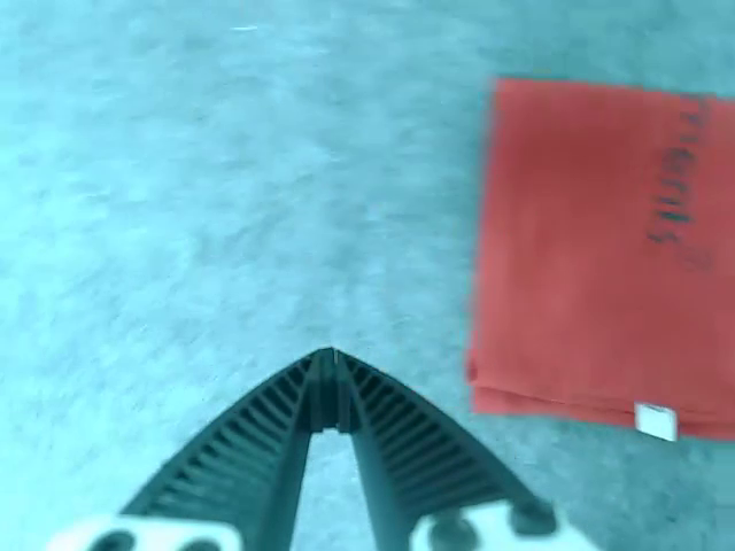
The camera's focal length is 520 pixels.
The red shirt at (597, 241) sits 23.5 cm from the camera.
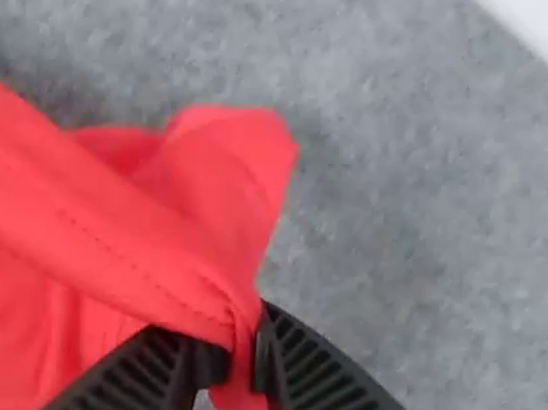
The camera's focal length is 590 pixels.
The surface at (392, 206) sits 31.4 cm from the camera.
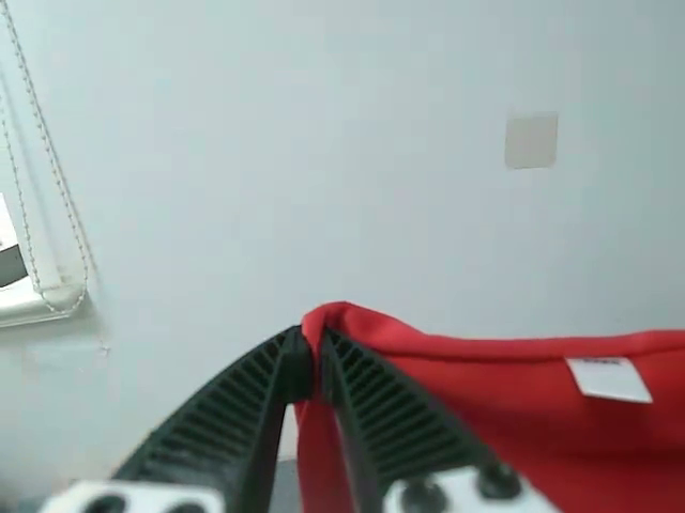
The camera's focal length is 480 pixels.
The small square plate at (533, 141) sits 56.0 cm from the camera.
